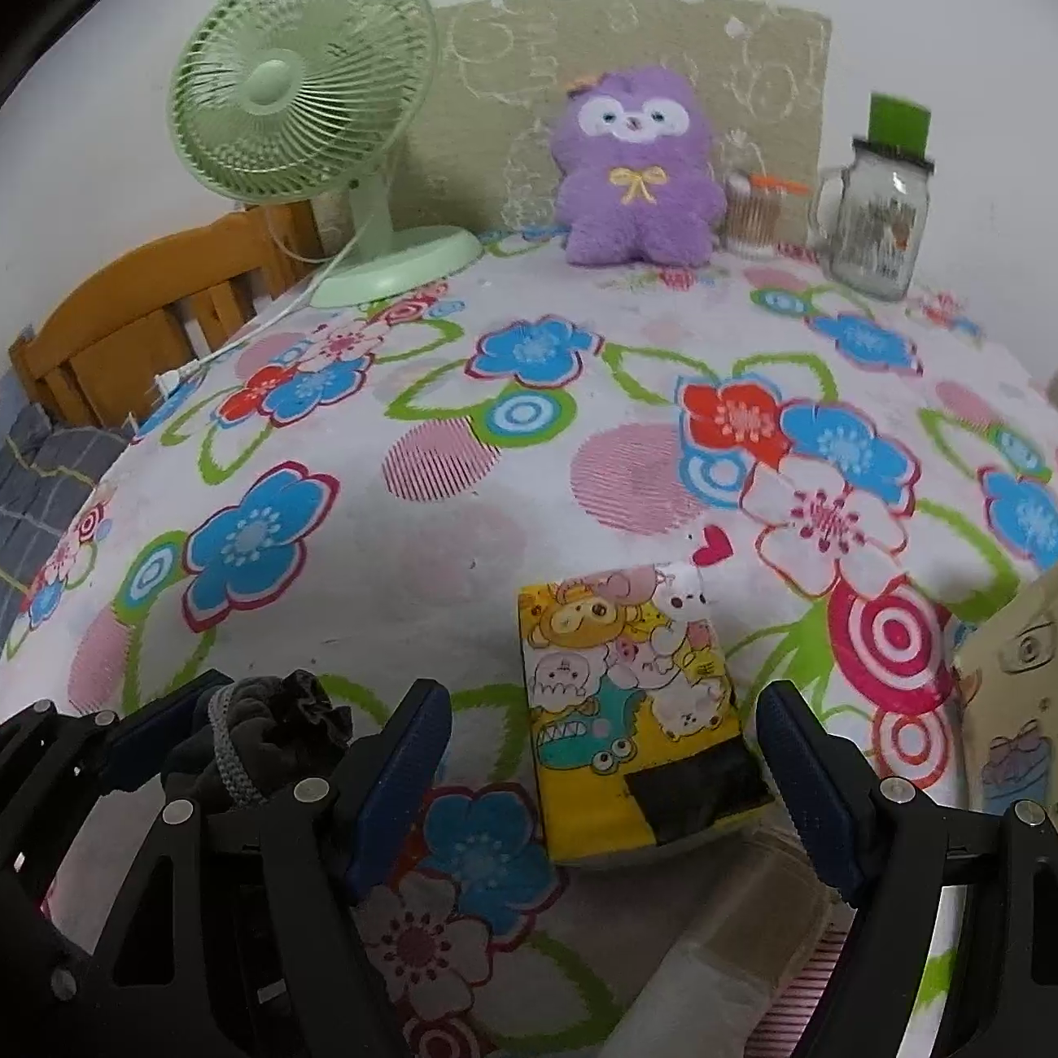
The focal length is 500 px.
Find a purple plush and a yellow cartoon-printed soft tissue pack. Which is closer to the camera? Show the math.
Purple plush: pixel (631, 141), depth ~ 29.8 cm
Yellow cartoon-printed soft tissue pack: pixel (644, 762), depth ~ 10.7 cm
Compare the depths: 10.7 < 29.8
Closer to the camera: yellow cartoon-printed soft tissue pack
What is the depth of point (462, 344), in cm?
27.8
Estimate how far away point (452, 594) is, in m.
0.166
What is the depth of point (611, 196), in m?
0.318
